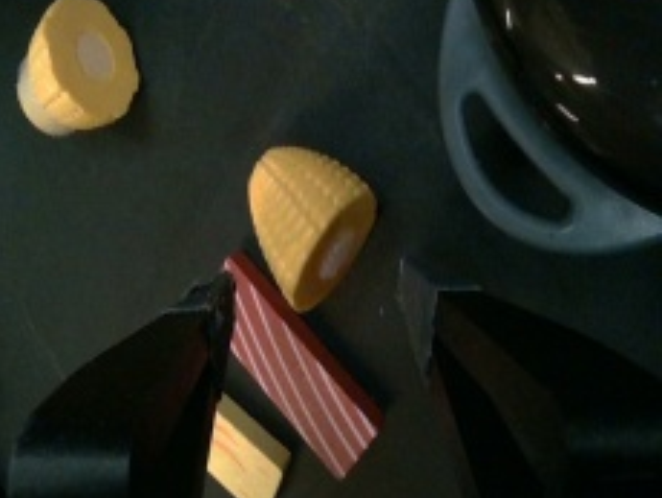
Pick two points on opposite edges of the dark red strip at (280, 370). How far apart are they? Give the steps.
Actual span: about 2.8 cm
Endpoints: (260, 388), (317, 340)
Span in the image = sqrt((317 - 260)^2 + (388 - 340)^2) = 75 px
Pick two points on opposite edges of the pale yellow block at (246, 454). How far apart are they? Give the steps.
Actual span: about 3.0 cm
Endpoints: (219, 485), (267, 432)
Span in the image = sqrt((267 - 219)^2 + (485 - 432)^2) = 72 px
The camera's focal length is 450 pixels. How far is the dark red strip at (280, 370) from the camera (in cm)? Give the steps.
Distance from the camera = focal length * actual span / span in the image = 450 * 2.8 / 75 = 16.8 cm
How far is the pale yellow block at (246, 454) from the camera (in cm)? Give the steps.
Distance from the camera = focal length * actual span / span in the image = 450 * 3.0 / 72 = 18.8 cm
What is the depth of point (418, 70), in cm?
15.1
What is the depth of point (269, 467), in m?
0.191
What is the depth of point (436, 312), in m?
0.117
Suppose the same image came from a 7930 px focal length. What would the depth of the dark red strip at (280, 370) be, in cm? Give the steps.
Distance from the camera = focal length * actual span / span in the image = 7930 * 2.8 / 75 = 296.1 cm
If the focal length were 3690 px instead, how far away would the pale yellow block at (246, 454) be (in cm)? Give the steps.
Distance from the camera = focal length * actual span / span in the image = 3690 * 3.0 / 72 = 153.8 cm
